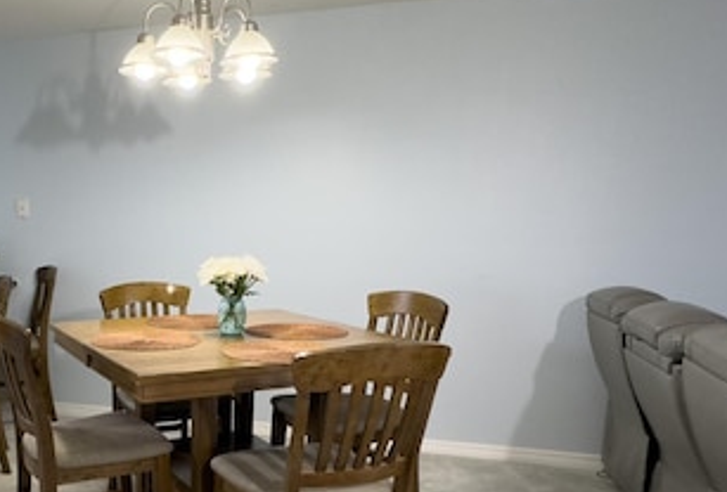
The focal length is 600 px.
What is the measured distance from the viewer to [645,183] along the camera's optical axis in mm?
3242

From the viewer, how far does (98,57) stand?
319 centimetres

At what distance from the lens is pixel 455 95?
3.21m

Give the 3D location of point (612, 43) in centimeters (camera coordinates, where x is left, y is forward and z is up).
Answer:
(-109, 319, 95)

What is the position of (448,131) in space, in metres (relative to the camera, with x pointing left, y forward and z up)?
(-0.37, 3.22, 0.58)

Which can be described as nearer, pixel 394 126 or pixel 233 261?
pixel 233 261

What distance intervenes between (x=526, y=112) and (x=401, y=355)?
2037 millimetres

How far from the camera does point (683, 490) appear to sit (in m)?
2.39

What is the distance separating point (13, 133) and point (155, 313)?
63.9 inches

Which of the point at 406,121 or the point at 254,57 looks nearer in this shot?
the point at 254,57

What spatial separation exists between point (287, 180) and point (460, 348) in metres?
1.25

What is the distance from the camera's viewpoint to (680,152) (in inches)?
127

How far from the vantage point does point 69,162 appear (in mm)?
3244

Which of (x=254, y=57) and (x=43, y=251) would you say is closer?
(x=254, y=57)

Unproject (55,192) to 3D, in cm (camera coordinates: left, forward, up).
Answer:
(185, 326, 33)

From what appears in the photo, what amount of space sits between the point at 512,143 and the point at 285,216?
118cm

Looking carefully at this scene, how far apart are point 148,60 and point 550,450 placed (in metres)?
2.71

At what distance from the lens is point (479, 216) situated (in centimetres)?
326

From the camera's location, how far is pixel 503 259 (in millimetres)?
3270

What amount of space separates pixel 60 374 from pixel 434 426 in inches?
87.0

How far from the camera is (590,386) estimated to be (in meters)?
3.30
